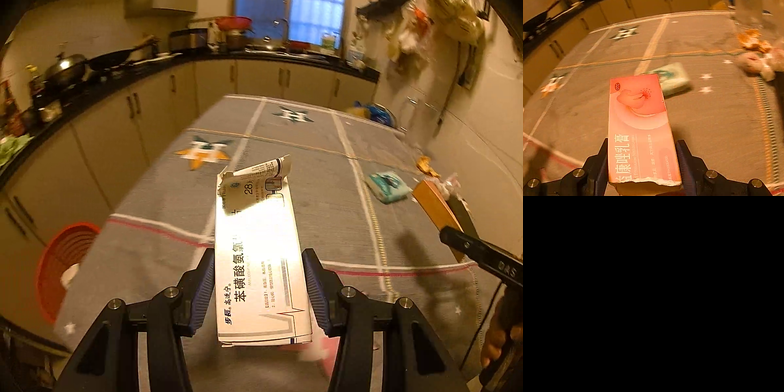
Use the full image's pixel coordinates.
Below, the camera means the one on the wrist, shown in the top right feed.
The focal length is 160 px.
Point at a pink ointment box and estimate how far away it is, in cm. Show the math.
Location: (639, 129)
Opposite edges: (607, 142), (671, 129)
Size in pixels = sqrt((671 - 607)^2 + (142 - 129)^2) = 65 px
Real size ≈ 4.6 cm
Depth = focal length * real size / size in pixels = 160 * 4.6 / 65 = 11.3 cm
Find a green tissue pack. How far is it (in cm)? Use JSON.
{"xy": [672, 78], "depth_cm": 23.5}
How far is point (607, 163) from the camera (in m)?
0.094
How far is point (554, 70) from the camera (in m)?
0.458
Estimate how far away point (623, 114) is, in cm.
12.4
